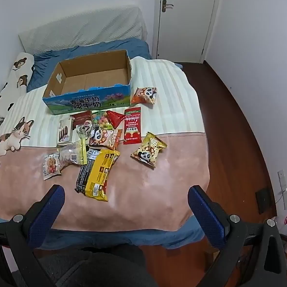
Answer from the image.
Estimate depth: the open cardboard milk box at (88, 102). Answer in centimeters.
About 51.8 centimeters
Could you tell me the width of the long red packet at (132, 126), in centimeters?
About 5.5 centimeters
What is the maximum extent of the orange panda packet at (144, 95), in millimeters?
About 82 millimeters
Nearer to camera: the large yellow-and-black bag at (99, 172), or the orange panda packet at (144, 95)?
The large yellow-and-black bag
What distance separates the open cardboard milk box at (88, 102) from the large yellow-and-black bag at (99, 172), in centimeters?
About 25.7 centimeters
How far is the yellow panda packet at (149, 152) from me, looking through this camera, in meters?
About 0.431 meters
